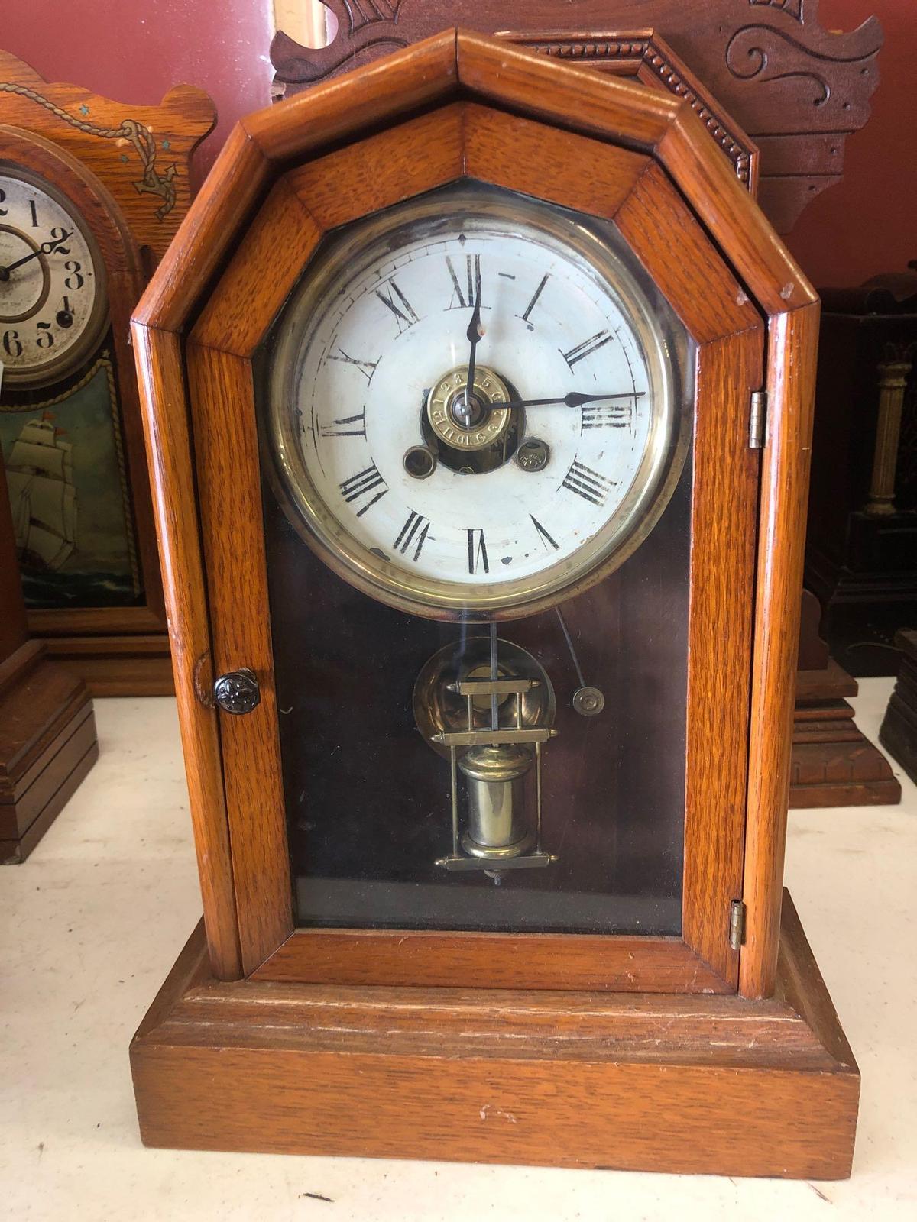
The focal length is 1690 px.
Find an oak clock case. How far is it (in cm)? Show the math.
Location: (483, 638)
Endpoints: (458, 30), (517, 1160)
Apparent span = √((517 − 458)² + (1160 − 30)²) = 1132 px
Physical span ≈ 38.4 cm
Depth = focal length × physical span ÷ apparent span = 1690 × 38.4 ÷ 1132 = 57.3 cm
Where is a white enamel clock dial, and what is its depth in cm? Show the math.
Location: (452, 445)
Endpoints: (456, 610), (493, 207)
Apparent span = √((493 − 456)² + (610 − 207)²) = 405 px
Physical span ≈ 13.3 cm
Depth = focal length × physical span ÷ apparent span = 1690 × 13.3 ÷ 405 = 55.5 cm
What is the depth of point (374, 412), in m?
0.556
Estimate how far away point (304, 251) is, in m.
0.538
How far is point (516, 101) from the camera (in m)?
0.517
